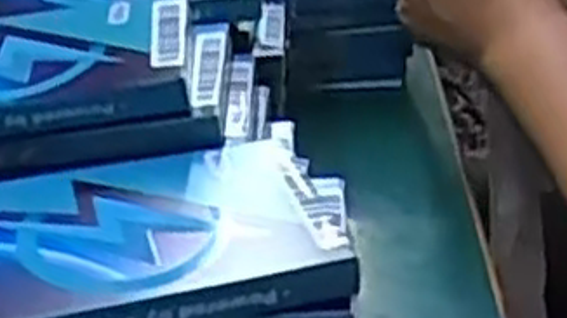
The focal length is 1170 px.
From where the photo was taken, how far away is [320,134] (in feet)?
2.413

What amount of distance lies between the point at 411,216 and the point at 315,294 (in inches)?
13.18

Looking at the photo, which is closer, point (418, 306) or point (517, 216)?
point (418, 306)

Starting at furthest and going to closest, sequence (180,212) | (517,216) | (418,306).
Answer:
(517,216), (418,306), (180,212)

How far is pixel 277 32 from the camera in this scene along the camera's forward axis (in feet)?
1.897

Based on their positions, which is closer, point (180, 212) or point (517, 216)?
point (180, 212)

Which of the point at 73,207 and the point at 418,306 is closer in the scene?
the point at 73,207

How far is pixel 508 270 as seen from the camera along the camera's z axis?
77.5 centimetres

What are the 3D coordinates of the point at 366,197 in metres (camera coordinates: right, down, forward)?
(0.046, 0.021, 0.657)

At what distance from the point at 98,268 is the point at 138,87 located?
0.076m

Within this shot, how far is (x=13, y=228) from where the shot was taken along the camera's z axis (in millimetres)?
334

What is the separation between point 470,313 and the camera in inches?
22.31

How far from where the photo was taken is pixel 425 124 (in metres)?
0.759

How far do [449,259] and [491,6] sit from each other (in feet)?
0.461

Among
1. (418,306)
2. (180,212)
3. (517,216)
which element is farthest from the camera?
(517,216)

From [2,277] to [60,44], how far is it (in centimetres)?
11.1

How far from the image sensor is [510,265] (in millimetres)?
774

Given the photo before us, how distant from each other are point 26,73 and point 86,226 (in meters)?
0.076

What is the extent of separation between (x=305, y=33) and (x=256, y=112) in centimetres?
32.8

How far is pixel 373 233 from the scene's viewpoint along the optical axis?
0.623m

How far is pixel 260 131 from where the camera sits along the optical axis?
44.6cm

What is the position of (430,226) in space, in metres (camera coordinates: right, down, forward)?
(0.080, 0.037, 0.643)

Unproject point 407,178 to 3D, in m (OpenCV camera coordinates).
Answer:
(0.074, 0.011, 0.694)
